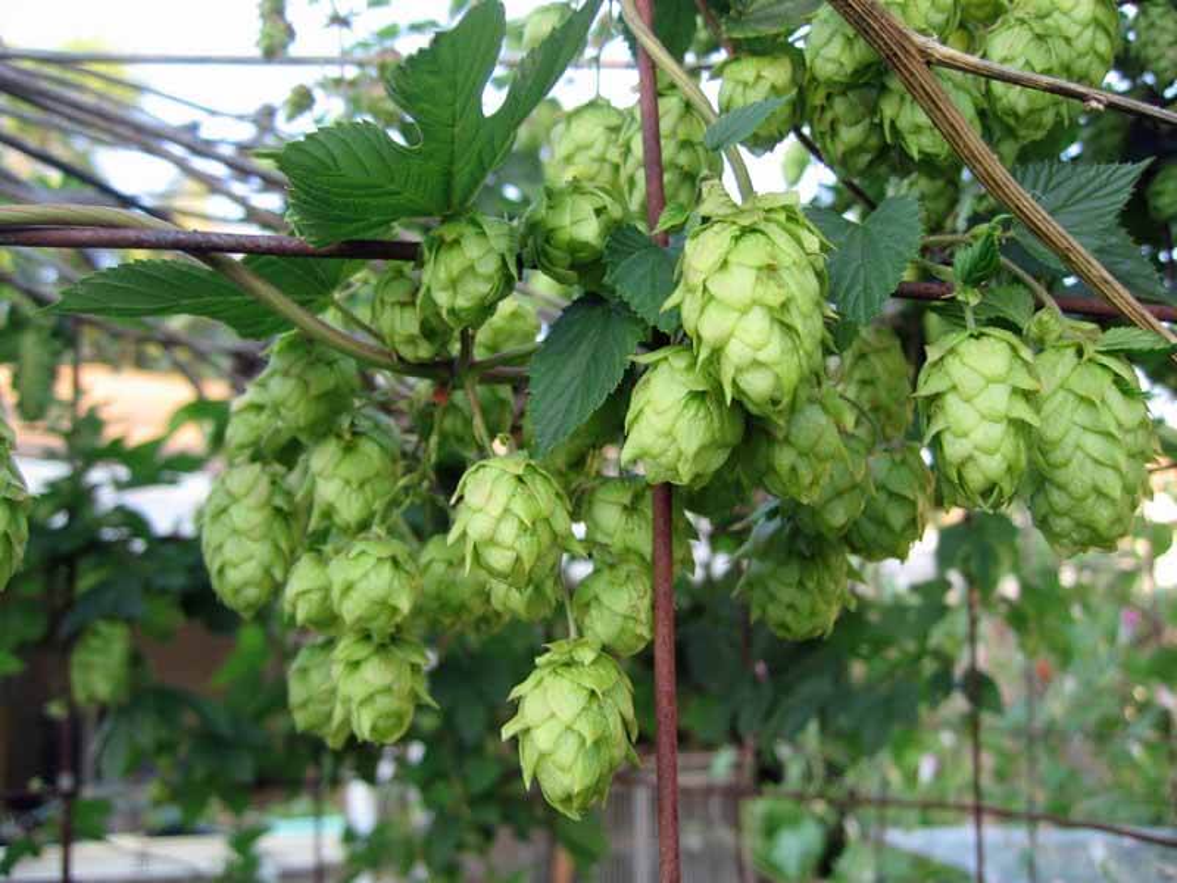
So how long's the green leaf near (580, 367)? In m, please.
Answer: 0.044 m
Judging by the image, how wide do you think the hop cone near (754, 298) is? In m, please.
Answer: 0.036 m
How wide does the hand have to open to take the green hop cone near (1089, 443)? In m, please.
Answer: 0.030 m
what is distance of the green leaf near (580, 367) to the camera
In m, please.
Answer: 0.496 m
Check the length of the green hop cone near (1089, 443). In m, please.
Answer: 0.055 m
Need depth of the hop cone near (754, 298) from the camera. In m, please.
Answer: 0.432 m
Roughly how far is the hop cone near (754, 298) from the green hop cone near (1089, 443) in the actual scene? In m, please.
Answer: 0.100 m
